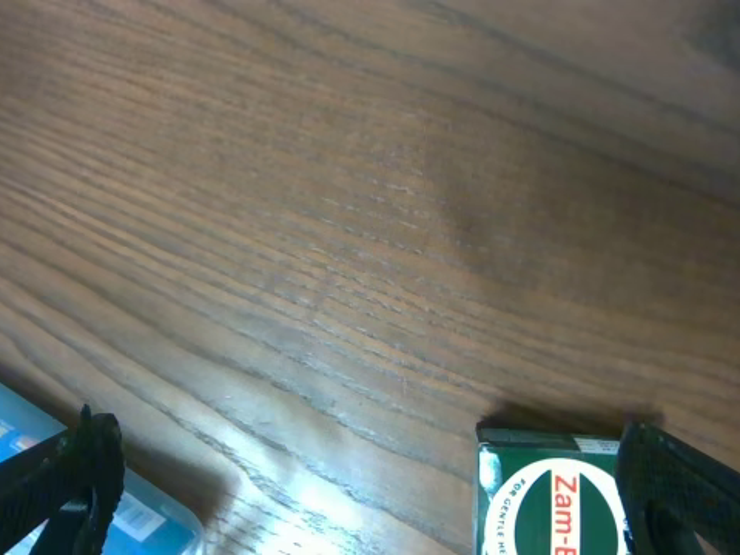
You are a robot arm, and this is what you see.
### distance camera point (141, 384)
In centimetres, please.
23.6

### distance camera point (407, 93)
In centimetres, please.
22.2

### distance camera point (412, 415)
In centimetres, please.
21.6

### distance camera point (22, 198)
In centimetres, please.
25.1

